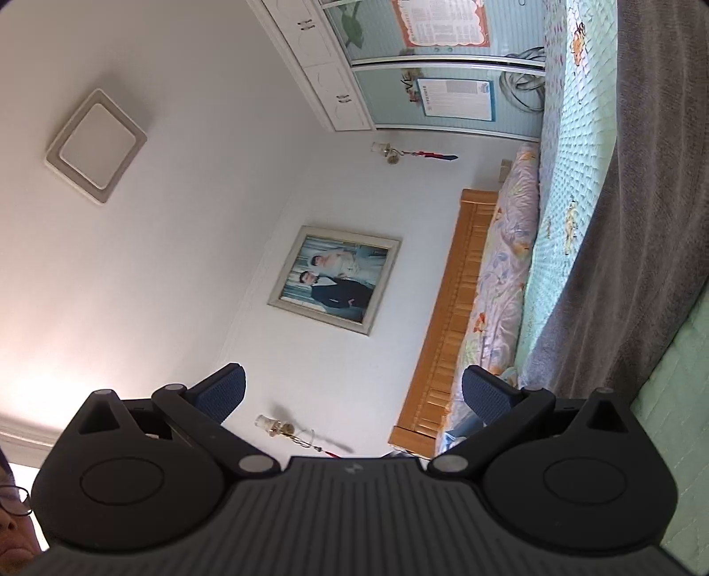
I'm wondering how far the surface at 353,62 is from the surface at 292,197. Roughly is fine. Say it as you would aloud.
four feet
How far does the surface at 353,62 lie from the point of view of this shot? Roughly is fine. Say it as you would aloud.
eight feet
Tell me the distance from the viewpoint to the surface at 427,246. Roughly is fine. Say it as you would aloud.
eight feet
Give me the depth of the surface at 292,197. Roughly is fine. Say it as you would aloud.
nine feet
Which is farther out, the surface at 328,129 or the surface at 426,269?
the surface at 328,129
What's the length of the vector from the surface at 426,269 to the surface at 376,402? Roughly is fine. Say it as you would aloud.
three feet
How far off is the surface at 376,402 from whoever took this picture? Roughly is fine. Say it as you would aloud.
seven feet
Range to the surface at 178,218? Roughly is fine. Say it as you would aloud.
six feet
